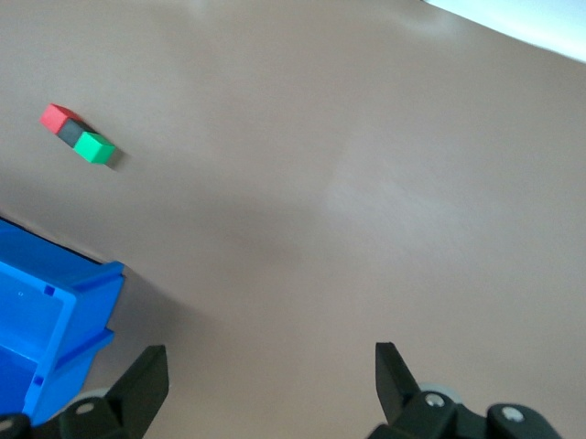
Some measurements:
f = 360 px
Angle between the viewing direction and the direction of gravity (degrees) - 7°
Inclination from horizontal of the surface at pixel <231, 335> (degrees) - 0°
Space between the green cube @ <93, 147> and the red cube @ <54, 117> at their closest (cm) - 3.2 centimetres
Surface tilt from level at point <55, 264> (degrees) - 86°
